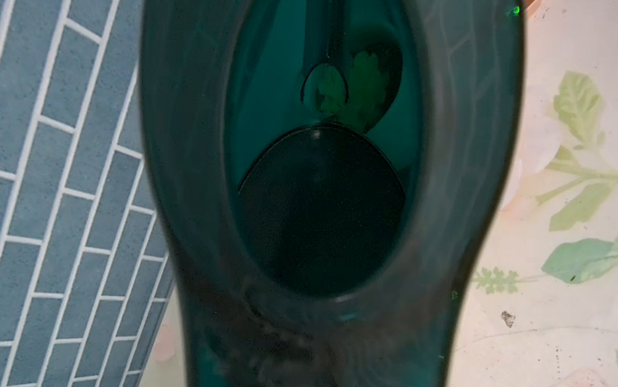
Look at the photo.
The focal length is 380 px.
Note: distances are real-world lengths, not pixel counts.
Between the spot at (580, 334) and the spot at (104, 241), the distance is 0.486 meters.
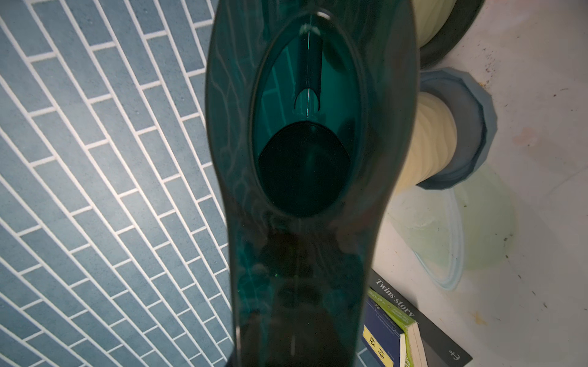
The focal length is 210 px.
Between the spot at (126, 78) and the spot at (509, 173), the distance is 0.541 meters.
